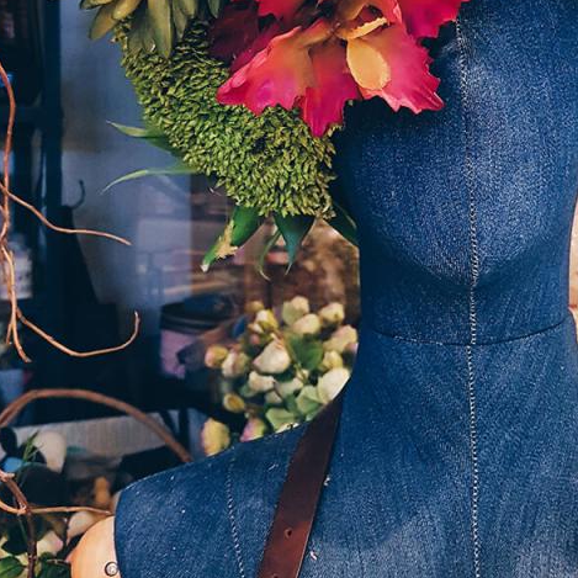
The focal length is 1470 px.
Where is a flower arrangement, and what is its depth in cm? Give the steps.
Location: (280, 370)
Opposite edges: (201, 440), (344, 312)
Apparent size = sqrt((344 - 201)^2 + (440 - 312)^2) = 192 px
Actual size: about 16.9 cm
Depth = focal length * actual size / apparent size = 1470 * 16.9 / 192 = 129.4 cm
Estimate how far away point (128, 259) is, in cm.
127.9
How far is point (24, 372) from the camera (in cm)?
122.4
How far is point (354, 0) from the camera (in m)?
0.79
